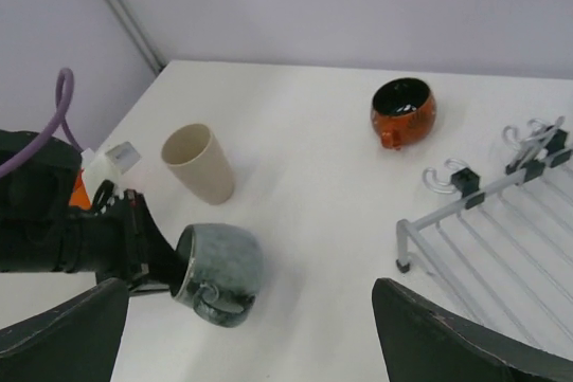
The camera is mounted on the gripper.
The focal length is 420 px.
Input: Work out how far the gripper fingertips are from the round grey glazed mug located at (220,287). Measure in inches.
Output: 10.4 inches away.
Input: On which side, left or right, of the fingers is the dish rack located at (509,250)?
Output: Hmm, right.
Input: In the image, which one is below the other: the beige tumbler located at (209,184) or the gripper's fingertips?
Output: The gripper's fingertips appear below the beige tumbler located at (209,184) in the image.
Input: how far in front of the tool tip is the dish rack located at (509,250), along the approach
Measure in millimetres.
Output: 179 millimetres in the pointing direction.
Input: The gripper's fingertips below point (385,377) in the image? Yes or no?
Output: No.
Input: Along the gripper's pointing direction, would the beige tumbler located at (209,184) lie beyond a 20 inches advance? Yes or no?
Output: no
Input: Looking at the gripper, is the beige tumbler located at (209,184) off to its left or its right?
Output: I'm going with left.
